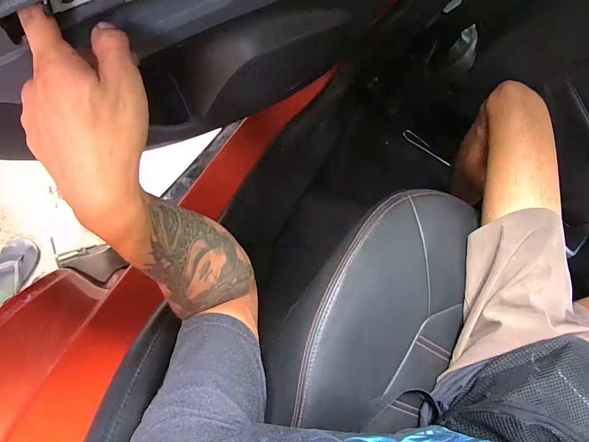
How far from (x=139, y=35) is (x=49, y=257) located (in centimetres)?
81.1

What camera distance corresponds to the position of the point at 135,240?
198 millimetres

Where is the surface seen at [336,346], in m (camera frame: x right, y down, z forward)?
(0.042, 0.126, 0.357)

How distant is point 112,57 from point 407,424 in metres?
0.472

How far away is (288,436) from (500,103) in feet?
1.550

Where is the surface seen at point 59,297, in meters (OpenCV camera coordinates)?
(-0.246, 0.086, 0.331)

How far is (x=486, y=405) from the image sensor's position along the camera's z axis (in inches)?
12.05

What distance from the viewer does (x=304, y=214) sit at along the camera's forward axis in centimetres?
68.9

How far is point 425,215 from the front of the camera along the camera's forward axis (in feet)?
1.424

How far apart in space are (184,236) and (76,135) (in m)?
0.115

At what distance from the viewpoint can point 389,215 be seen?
0.412 meters

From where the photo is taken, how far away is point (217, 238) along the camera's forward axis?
30.1 centimetres

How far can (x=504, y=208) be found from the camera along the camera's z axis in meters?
0.406

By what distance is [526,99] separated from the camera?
42.7 centimetres

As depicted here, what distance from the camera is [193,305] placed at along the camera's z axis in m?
0.309

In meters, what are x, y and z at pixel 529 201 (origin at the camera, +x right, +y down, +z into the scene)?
(0.288, -0.019, 0.392)
